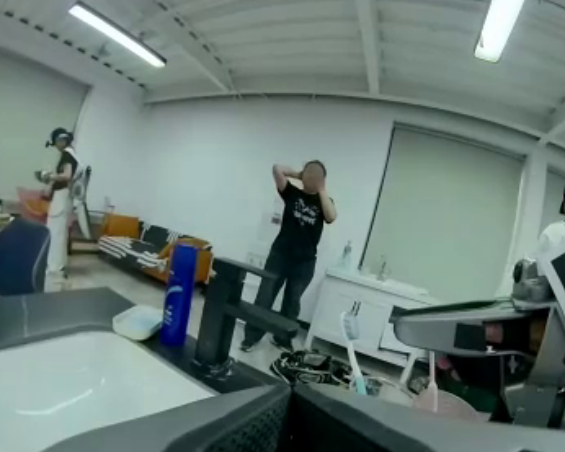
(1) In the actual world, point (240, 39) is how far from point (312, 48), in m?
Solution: They're about 0.769 meters apart.
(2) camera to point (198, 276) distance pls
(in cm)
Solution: It's roughly 300.4 centimeters from the lens.
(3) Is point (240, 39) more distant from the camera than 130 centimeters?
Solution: yes
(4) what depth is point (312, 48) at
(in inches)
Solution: It's about 91.1 inches away.
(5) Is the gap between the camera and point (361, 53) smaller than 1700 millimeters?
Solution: no
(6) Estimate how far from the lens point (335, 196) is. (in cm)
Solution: Somewhere near 275.4 centimeters.
